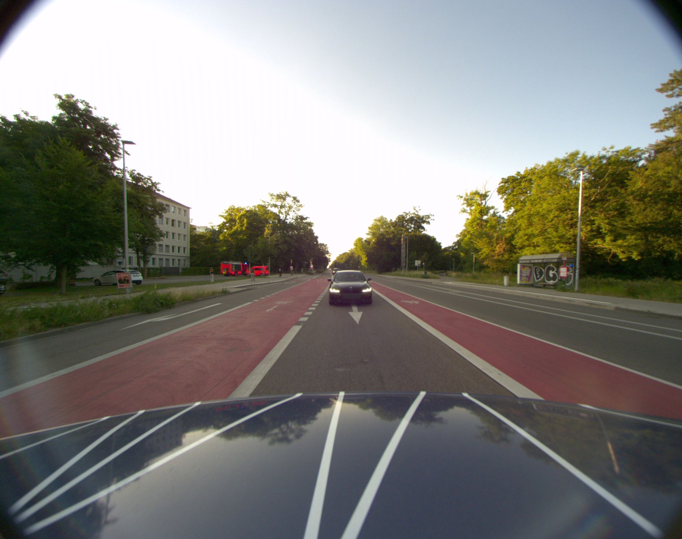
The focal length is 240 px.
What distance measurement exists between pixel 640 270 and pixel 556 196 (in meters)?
14.9

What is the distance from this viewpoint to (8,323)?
20.1 ft

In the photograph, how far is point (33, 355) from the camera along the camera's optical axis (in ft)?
17.0

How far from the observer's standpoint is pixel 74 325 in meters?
7.07

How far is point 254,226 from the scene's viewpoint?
2537 inches

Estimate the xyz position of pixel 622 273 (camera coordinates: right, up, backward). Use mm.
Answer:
(44052, -221, -37719)

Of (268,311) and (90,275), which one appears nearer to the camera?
(268,311)

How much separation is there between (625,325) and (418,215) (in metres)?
69.8

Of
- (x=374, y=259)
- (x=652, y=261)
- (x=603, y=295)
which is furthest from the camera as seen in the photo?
(x=374, y=259)

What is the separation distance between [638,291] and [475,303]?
1061 centimetres

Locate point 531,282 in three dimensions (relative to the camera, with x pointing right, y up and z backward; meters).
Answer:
(17.77, -0.97, -22.47)

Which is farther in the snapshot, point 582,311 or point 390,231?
point 390,231

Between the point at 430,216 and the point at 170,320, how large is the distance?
7868cm

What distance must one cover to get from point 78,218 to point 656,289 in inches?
1322

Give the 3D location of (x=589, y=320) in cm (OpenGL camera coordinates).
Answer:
(860, -167, -834)

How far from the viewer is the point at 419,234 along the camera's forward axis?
71.2 m

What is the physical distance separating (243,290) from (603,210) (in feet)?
127

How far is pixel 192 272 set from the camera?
51.8 m

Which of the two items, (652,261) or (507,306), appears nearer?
(507,306)

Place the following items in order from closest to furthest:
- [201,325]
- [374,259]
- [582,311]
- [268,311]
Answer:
[201,325], [268,311], [582,311], [374,259]

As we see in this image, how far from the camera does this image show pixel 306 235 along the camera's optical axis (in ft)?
207

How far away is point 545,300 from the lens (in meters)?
13.9

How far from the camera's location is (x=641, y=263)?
3066 cm
